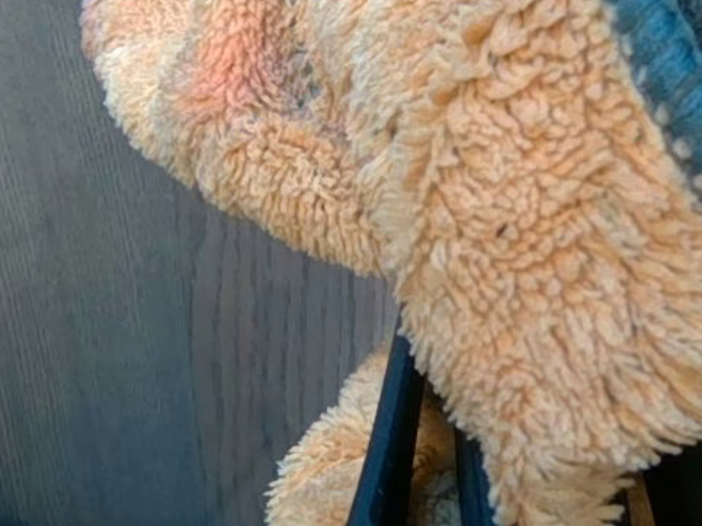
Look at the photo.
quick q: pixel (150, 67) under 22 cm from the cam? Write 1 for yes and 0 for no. 1
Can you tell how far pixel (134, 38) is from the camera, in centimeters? Approx. 14.4 cm.
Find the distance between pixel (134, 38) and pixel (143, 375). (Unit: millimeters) Approx. 346 mm.
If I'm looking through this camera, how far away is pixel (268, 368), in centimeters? Approx. 45.9 cm.
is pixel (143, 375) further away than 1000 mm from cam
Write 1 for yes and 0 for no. 0
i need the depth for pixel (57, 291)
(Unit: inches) Approx. 18.1 in.
